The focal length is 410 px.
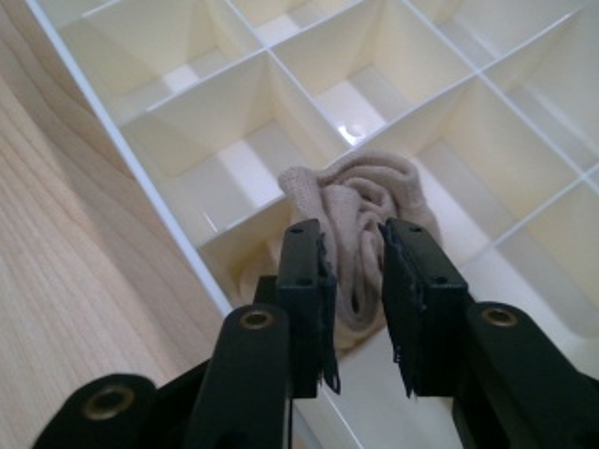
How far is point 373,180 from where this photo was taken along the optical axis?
11.6cm

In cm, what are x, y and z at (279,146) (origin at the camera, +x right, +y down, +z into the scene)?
(-0.9, -3.9, 20.3)

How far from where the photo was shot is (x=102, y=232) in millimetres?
191

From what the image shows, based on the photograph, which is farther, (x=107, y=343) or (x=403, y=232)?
(x=107, y=343)

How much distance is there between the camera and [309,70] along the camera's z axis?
192 mm

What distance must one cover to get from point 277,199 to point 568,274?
0.137 m

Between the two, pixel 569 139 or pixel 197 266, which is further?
pixel 569 139

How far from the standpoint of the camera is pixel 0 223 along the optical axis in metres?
0.193

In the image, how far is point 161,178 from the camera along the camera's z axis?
0.188 meters

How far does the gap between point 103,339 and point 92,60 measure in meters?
0.125

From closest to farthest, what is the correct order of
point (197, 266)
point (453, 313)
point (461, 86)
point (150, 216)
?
point (453, 313), point (197, 266), point (461, 86), point (150, 216)

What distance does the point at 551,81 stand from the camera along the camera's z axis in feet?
0.653

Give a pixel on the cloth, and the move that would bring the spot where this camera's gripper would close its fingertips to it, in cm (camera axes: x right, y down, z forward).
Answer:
(362, 197), offset (0.4, -1.4, 0.2)

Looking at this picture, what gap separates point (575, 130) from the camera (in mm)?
200

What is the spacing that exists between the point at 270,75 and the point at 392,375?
13.7cm

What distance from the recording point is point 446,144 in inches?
7.95

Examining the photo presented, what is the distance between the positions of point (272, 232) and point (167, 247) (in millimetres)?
55

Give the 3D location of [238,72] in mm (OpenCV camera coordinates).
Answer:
(-24, -62, 166)
